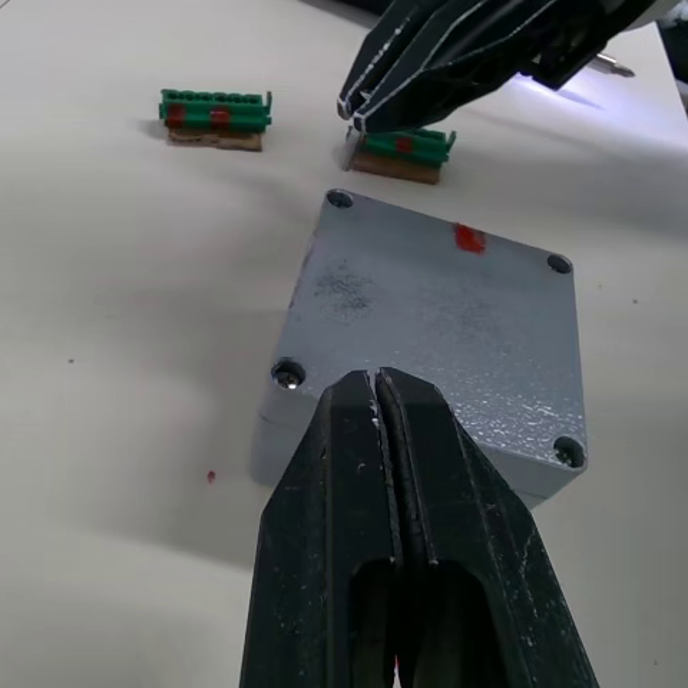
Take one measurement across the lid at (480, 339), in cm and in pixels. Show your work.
Real size ≈ 7.4 cm
Endpoints: (297, 285), (580, 369)
Size in pixels = √((580 − 297)² + (369 − 285)²) = 295 px
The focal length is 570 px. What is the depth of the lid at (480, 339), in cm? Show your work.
Distance from the camera = focal length × real size / size in pixels = 570 × 7.4 / 295 = 14.3 cm
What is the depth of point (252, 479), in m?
0.153
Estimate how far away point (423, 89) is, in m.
0.141
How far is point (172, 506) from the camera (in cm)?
14.3
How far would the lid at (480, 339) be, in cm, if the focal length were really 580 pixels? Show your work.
Distance from the camera = focal length × real size / size in pixels = 580 × 7.4 / 295 = 14.5 cm
